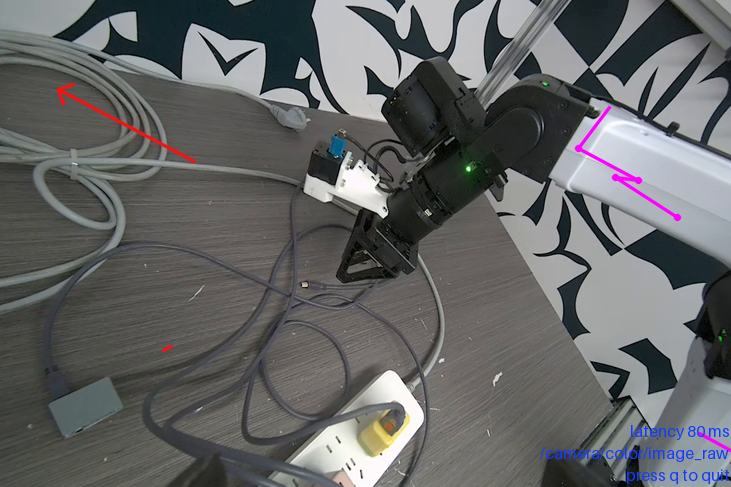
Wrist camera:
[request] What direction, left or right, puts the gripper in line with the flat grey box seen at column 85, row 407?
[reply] Left.
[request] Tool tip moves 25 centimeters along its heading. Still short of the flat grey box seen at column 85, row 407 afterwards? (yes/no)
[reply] No.
